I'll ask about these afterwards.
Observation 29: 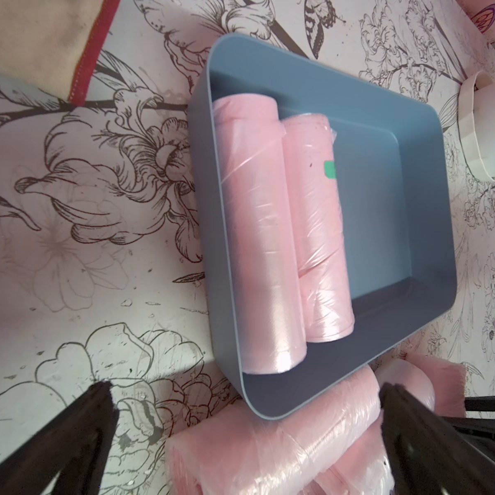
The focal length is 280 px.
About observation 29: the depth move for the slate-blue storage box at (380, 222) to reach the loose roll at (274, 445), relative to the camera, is closer
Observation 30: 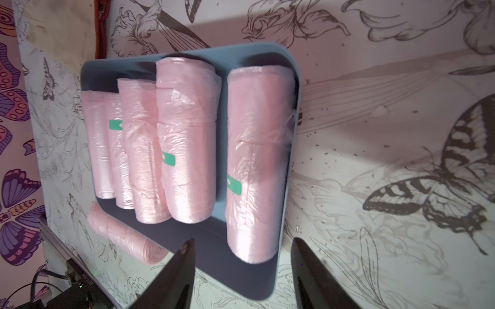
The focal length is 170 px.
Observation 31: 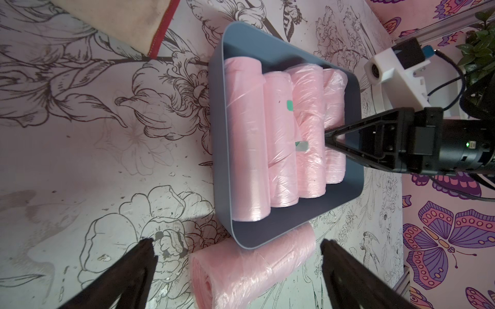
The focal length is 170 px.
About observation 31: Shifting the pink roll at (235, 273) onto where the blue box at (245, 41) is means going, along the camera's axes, 0.4 inches to the right, 7.4 inches up and 1.3 inches forward.
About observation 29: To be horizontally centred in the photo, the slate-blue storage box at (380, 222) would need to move left.
